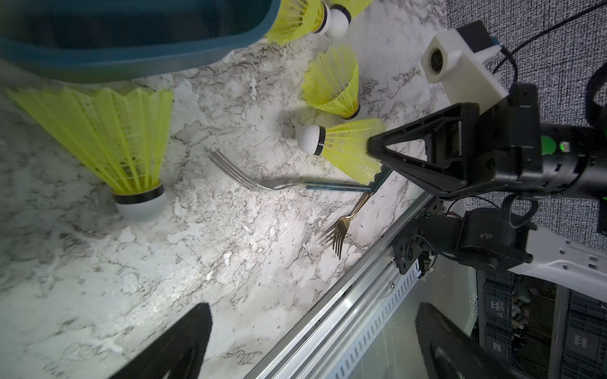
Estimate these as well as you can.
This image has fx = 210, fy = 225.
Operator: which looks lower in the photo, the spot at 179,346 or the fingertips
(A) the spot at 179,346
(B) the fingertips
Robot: (A)
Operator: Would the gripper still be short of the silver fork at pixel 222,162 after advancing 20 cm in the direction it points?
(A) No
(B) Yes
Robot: (A)
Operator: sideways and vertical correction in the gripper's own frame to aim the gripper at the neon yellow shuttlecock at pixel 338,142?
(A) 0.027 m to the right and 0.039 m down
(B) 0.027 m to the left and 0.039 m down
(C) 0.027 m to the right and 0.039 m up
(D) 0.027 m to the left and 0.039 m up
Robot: (C)
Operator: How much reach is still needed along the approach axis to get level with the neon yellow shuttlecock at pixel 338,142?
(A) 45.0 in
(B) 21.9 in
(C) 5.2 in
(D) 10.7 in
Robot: (C)
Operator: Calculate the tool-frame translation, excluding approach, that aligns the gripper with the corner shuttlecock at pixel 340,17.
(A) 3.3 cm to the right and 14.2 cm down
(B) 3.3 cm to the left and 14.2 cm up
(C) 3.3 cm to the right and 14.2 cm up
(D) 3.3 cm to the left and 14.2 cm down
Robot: (C)
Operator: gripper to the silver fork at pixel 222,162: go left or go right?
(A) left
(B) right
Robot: (A)
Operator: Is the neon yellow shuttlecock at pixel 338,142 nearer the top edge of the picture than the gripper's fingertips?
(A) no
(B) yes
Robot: (B)
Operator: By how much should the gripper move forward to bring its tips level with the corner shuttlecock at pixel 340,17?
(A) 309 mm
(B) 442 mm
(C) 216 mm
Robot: (C)
